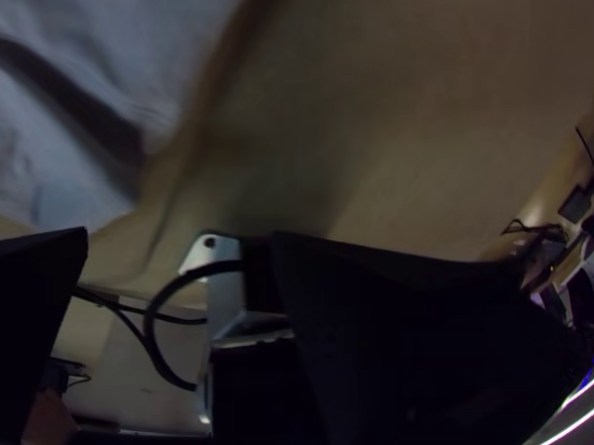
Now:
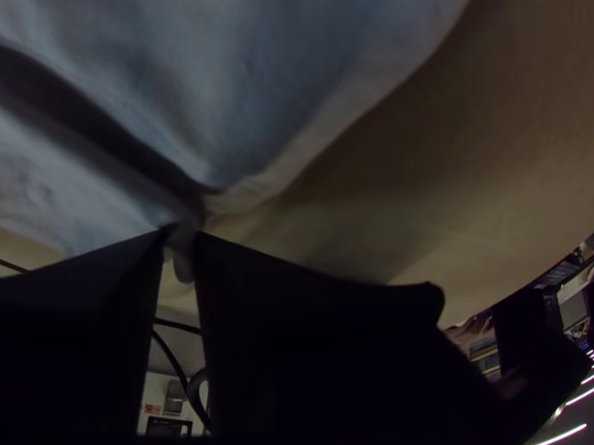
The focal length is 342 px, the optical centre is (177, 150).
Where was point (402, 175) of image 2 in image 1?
[281, 111]
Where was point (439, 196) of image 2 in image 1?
[327, 130]
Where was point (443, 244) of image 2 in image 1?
[359, 187]
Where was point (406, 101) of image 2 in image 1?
[257, 48]
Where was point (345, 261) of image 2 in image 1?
[271, 210]
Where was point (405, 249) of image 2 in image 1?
[321, 193]
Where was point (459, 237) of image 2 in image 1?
[372, 178]
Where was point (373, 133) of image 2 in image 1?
[242, 76]
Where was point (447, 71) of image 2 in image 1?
[281, 22]
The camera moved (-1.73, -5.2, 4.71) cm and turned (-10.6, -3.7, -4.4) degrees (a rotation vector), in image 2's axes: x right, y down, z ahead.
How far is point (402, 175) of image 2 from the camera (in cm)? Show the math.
Same point in image 1: (281, 111)
Lens distortion: too large to triangulate
Estimated depth ≈ 10.2 cm
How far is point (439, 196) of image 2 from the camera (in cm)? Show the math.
Same point in image 1: (327, 130)
Lens distortion: too large to triangulate
Estimated depth ≈ 10.7 cm
